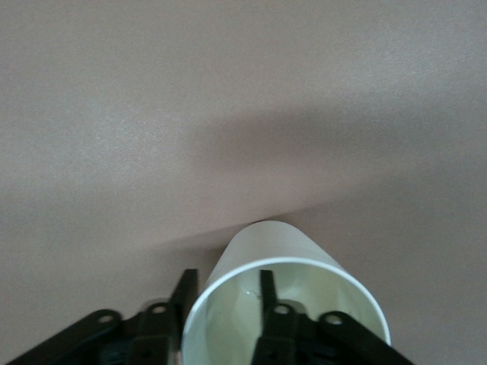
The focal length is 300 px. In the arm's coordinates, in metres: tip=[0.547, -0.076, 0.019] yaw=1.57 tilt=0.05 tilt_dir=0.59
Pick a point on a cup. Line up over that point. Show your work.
Cup: at (222, 331)
Spot straight below the gripper: (228, 285)
Offset right in the picture ~ -0.003 m
Offset up in the picture ~ -0.014 m
Picture right, in the arm's axes = (cos(yaw), sin(yaw)) = (cos(1.57), sin(1.57)) = (0.001, 1.000)
Picture up, in the arm's axes = (-sin(yaw), cos(yaw)) = (-1.000, 0.001)
Move = offset right * picture right + offset up * picture up = -0.003 * (0.001, 1.000) + (-0.014) * (-1.000, 0.001) = (0.014, -0.003) m
New position = tip + move = (0.547, -0.076) + (0.014, -0.003) = (0.561, -0.079) m
Length of the move = sqrt(0.014**2 + (-0.003)**2) = 0.014 m
Lined up before moving (within 0.02 m)? 0.014 < 0.02, so yes
